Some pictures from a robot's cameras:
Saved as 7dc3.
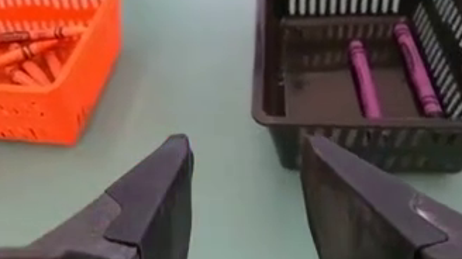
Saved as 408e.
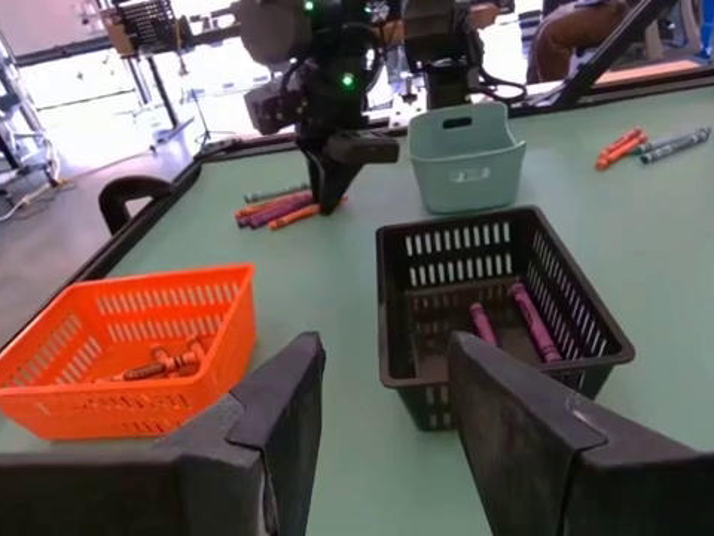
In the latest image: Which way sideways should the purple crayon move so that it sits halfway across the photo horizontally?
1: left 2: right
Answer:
1
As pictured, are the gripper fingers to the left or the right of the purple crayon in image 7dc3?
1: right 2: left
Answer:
2
